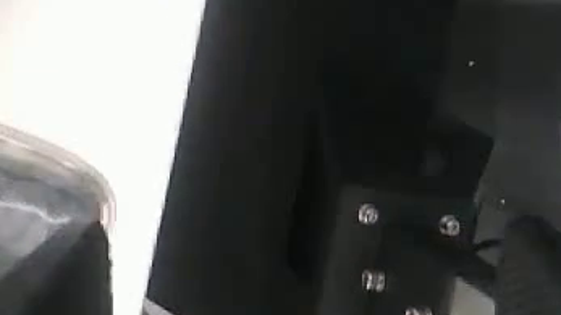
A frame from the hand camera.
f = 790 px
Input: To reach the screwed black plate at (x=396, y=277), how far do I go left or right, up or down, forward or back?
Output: right: 4 centimeters / down: 13 centimeters / forward: 18 centimeters
